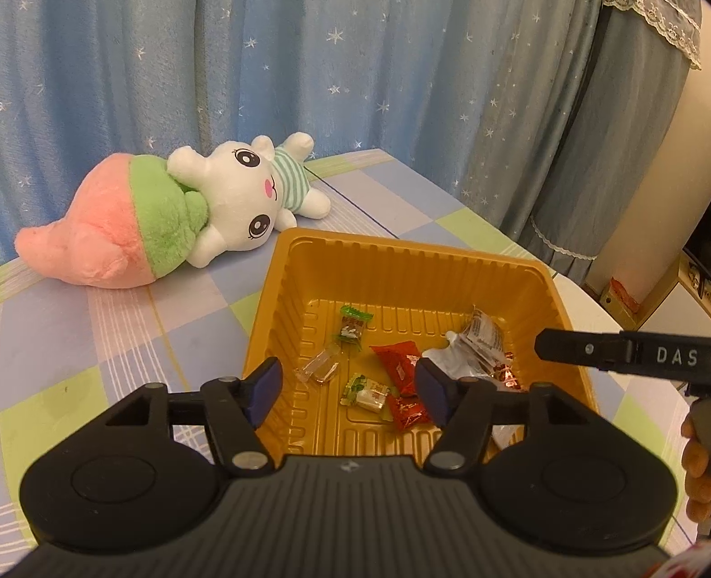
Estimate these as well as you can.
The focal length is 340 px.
- The pink-green plush at (114, 231) and the point at (284, 120): distance? Round it.
- About 43 centimeters.
- Please verify whether the lens is less than 13 centimeters from the checked tablecloth at (87, 321).
- No.
- From where this photo was taken, how far away is the red packet at (398, 362)? Round it.
- About 27 centimeters from the camera.
